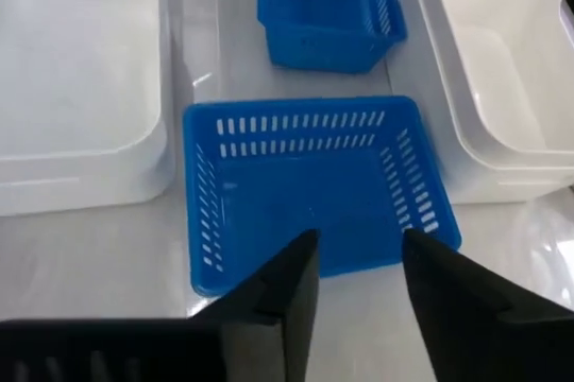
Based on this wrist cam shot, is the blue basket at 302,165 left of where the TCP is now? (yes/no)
Yes.

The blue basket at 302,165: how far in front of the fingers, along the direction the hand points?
~6.2 inches.

